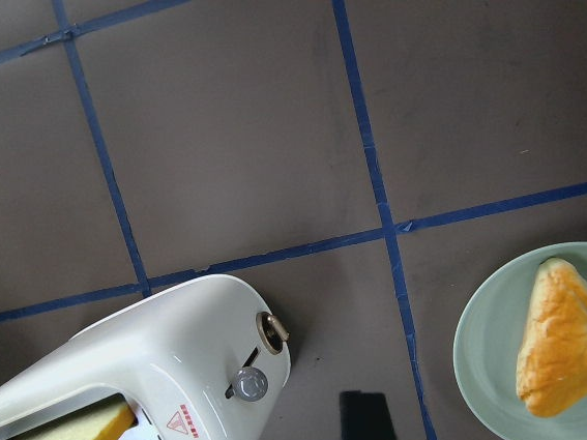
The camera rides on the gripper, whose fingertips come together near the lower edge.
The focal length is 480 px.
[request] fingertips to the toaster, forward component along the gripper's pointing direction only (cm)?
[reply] 15.9 cm
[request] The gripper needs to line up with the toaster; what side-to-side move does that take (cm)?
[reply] left 10.1 cm
